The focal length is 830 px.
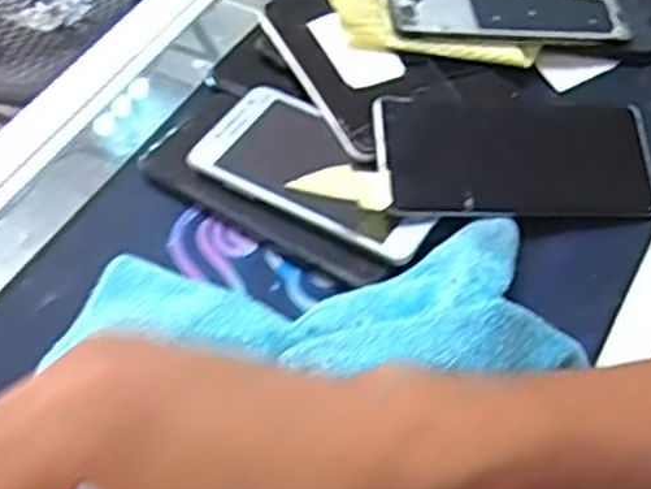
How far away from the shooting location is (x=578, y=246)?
0.445 metres

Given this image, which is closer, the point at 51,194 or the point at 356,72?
the point at 356,72

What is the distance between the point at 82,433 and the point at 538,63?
0.406 metres

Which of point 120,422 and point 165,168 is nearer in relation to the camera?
point 120,422

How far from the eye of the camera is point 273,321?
0.404 metres

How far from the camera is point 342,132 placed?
0.477 metres

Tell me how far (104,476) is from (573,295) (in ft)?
0.942

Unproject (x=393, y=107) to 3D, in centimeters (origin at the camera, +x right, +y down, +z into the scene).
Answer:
(3.8, -7.6, 46.6)

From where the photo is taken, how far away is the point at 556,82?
524 mm

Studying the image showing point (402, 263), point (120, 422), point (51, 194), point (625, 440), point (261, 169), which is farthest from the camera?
point (51, 194)

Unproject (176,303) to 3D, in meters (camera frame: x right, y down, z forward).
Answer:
(-0.072, 0.029, 0.417)

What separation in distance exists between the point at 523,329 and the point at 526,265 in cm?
7.2

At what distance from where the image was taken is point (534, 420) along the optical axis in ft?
0.824

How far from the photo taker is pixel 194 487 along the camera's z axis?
0.215m

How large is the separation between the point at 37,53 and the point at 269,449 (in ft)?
5.380

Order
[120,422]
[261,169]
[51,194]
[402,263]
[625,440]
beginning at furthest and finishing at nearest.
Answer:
[51,194], [261,169], [402,263], [625,440], [120,422]

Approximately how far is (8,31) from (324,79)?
1.434 m

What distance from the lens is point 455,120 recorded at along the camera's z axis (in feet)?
1.577

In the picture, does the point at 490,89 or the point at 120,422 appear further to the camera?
the point at 490,89

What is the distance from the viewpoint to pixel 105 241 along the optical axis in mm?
477

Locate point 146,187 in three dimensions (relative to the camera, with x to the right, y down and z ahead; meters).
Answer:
(-0.102, -0.032, 0.494)

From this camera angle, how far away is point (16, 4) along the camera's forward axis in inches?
70.27

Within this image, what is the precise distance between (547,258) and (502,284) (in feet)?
0.182
